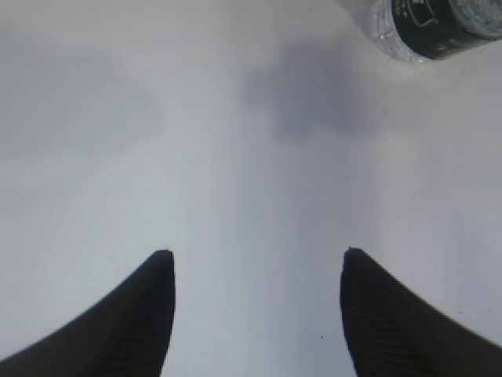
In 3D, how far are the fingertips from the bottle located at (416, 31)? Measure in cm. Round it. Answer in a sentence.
From the fingertips, the distance to the bottle located at (416, 31) comes to 18 cm.
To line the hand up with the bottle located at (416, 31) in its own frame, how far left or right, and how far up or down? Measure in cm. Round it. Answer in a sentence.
To center the bottle located at (416, 31) on the tool axis, the gripper moves 9 cm to the right and 7 cm up.
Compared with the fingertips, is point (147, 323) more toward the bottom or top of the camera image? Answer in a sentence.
Point (147, 323) is nearer the bottom of the camera image than the fingertips.
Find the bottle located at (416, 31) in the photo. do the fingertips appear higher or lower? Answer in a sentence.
The fingertips are lower in the photo.
